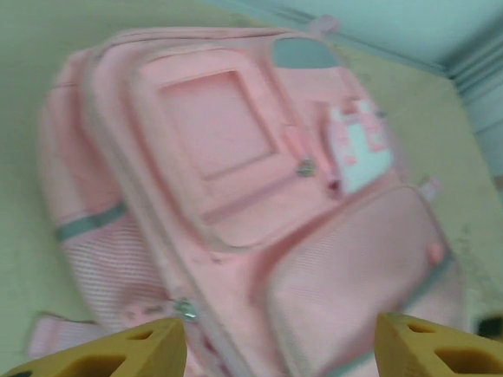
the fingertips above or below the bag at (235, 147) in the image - below
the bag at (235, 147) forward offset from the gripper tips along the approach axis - 7.1 inches
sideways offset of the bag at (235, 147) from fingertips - 1.2 inches left
